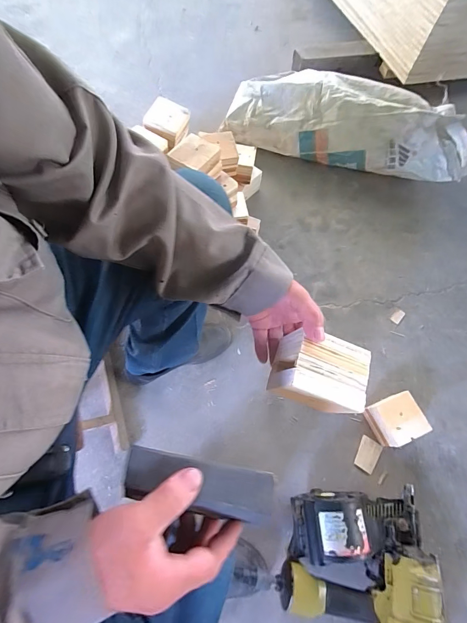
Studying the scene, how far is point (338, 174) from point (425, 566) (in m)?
1.100

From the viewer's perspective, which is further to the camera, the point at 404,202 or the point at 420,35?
the point at 420,35

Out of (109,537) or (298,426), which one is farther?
(298,426)

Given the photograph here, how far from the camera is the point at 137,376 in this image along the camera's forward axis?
28.89 inches

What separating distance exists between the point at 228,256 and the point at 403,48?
1.651 metres

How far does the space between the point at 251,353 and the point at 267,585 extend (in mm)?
453

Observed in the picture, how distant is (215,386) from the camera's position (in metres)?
0.810

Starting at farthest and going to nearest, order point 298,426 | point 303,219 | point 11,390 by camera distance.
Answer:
point 303,219, point 298,426, point 11,390

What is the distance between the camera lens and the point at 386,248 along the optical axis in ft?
3.457

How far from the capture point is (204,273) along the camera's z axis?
1.324 feet

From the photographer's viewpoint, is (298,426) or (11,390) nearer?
(11,390)

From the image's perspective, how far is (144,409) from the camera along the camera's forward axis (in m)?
0.784

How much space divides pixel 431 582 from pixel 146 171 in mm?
829

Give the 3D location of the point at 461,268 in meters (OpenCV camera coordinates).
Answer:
(0.725, -0.140, 1.052)

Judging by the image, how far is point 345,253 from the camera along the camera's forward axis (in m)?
1.023

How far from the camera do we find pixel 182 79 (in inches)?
51.26

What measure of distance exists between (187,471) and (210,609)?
0.335 metres

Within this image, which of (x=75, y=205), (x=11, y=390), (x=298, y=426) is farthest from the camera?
(x=298, y=426)

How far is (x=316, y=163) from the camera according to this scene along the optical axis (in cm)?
117.2

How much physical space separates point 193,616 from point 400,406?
568mm

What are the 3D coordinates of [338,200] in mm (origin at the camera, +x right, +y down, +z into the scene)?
(368, -394, 1130)

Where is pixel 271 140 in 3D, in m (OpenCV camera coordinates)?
(0.137, -0.624, 1.144)

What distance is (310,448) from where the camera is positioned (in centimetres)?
78.3
